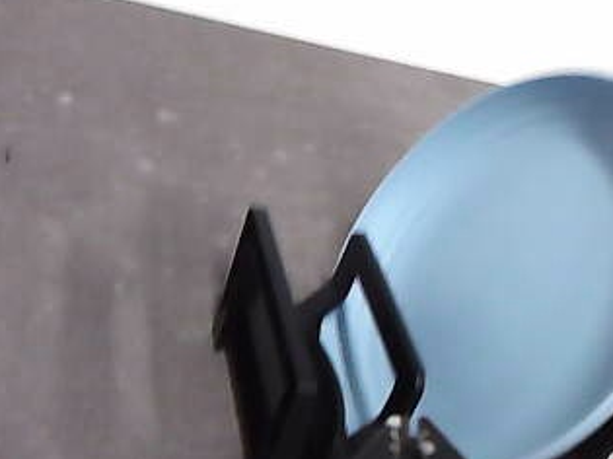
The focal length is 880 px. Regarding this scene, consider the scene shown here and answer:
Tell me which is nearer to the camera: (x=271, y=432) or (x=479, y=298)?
(x=271, y=432)

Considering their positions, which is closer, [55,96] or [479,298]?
[479,298]

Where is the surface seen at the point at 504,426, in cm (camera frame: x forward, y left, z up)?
(36.6, -8.4, -8.4)

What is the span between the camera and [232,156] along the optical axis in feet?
2.001

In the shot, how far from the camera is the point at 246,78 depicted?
0.713 m

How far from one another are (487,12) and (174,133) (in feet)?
1.184

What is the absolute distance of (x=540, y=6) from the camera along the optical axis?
82.7 cm

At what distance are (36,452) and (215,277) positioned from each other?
6.02 inches

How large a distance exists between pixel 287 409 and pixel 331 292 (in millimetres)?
111

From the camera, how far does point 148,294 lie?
46.5cm

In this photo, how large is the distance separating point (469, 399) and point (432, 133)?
145 mm

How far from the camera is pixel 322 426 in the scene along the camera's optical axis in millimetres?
382

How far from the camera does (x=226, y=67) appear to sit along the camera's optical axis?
0.721 metres

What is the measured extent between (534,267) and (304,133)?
0.298m

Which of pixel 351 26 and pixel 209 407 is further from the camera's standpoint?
pixel 351 26

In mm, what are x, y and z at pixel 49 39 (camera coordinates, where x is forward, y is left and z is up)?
(670, 182, 136)

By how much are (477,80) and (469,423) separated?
54.3 centimetres

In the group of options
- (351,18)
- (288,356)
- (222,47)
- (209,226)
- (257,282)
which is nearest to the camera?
(288,356)

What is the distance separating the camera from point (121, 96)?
2.075 feet

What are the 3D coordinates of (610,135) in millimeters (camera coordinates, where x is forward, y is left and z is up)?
(397, -140, 44)

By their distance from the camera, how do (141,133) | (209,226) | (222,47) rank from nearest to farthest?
(209,226), (141,133), (222,47)

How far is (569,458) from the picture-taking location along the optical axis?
1.314 feet

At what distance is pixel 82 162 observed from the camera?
0.552 meters
